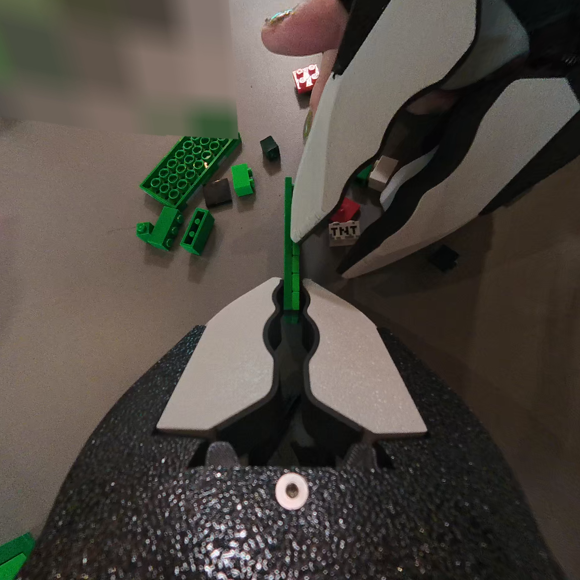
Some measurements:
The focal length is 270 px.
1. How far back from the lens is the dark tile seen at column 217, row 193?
16.9 cm
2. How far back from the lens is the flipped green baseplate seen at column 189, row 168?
17.7 cm
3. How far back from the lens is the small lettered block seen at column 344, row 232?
14.5 cm
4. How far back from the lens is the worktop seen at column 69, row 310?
16.2 cm
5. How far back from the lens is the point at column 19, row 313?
16.6 cm
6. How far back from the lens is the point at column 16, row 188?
19.6 cm
